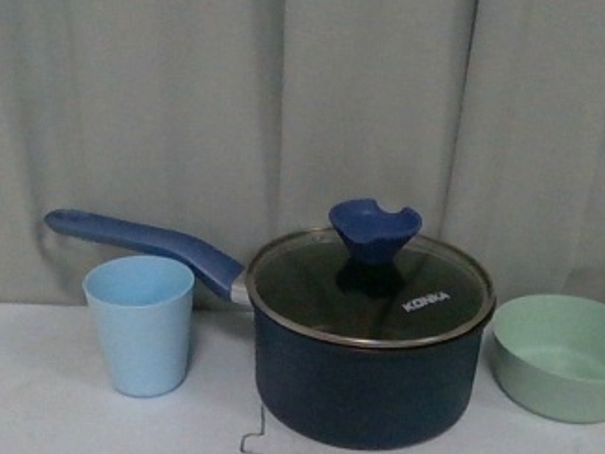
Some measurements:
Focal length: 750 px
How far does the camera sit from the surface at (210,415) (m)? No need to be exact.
0.52 meters from the camera.

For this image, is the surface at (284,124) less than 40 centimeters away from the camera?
No

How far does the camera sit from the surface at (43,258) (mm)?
It's about 618 millimeters away.

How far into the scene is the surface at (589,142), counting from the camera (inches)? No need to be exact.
The camera is 22 inches from the surface at (589,142).

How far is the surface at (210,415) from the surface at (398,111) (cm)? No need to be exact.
It's about 26 centimeters.

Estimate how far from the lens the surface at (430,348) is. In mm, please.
The camera is 454 millimeters from the surface at (430,348).

